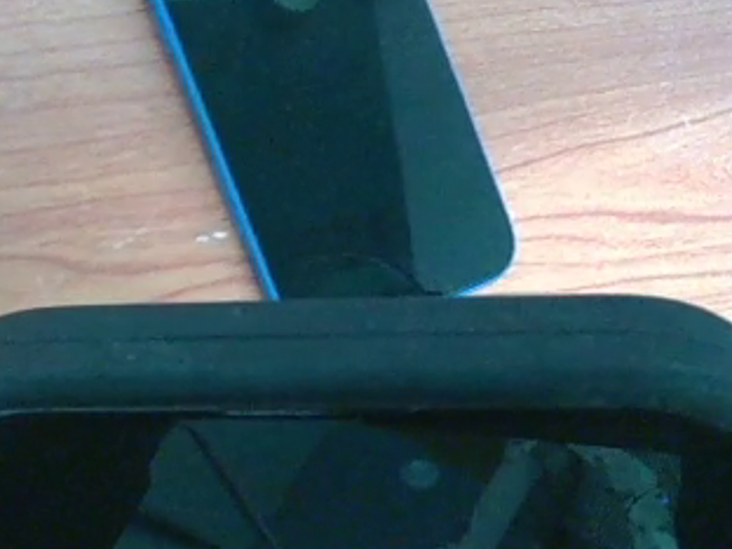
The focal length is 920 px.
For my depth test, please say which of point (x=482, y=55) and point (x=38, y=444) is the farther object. Point (x=482, y=55)
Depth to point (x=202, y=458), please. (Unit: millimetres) 75 millimeters
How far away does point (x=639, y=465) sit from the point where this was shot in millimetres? 69 millimeters
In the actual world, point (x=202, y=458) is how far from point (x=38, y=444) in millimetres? 13 millimeters
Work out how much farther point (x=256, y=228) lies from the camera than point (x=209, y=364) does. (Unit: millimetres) 149 millimeters
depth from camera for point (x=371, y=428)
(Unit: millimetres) 71 millimeters
